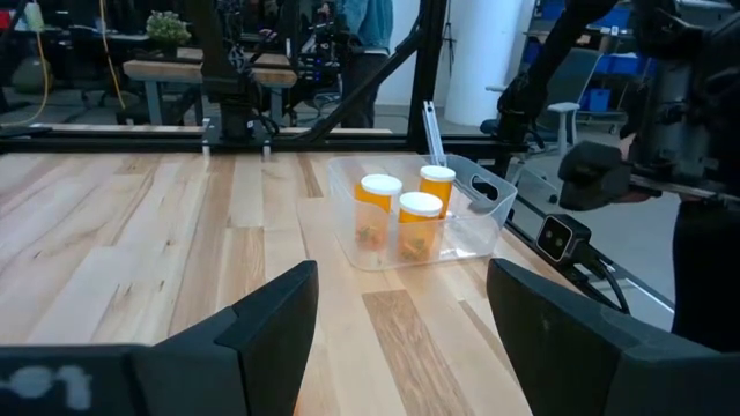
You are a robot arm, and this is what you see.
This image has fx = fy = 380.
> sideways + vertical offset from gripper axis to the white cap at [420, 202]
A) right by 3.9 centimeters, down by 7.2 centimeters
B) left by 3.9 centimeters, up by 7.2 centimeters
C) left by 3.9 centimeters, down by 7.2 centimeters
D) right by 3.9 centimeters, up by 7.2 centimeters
A)
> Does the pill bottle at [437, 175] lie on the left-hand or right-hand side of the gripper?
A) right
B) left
A)
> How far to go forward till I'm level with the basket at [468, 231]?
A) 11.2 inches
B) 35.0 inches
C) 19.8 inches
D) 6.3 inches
A)
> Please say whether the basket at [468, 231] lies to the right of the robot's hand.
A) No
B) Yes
B)
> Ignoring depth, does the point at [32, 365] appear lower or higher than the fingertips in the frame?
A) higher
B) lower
B)
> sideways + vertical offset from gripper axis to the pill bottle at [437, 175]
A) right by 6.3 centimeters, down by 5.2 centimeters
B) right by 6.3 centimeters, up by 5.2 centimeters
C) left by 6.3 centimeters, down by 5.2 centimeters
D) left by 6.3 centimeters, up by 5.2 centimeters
A)
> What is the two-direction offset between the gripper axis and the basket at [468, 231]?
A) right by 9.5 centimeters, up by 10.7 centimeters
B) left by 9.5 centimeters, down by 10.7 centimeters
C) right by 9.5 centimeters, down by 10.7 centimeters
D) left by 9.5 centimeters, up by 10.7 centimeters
C)
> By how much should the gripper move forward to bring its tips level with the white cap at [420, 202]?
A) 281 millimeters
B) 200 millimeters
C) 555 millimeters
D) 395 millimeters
A)
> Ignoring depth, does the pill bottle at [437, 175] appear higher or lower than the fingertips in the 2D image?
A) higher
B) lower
A)
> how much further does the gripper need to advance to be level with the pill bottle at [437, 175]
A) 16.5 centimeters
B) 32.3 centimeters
B)
